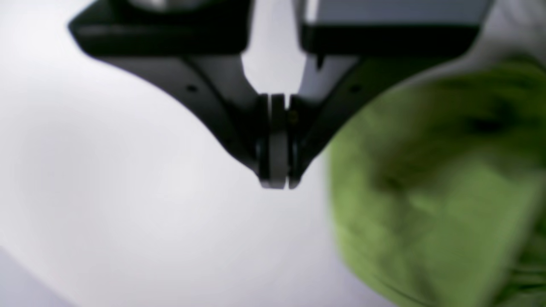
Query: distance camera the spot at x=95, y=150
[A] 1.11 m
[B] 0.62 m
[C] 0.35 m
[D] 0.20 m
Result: [D] 0.20 m
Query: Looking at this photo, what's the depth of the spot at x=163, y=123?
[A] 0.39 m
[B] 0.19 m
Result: [B] 0.19 m
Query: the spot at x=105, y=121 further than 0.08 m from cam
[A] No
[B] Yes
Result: [B] Yes
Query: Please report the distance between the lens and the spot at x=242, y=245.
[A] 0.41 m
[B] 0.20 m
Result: [B] 0.20 m
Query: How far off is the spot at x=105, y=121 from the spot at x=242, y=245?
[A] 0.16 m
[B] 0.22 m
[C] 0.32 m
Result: [A] 0.16 m
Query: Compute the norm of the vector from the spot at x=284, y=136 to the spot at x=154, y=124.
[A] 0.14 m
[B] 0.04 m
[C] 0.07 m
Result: [A] 0.14 m
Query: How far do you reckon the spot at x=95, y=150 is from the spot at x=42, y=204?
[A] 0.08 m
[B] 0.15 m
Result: [A] 0.08 m
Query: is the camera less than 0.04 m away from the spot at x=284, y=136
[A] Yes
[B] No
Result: [B] No
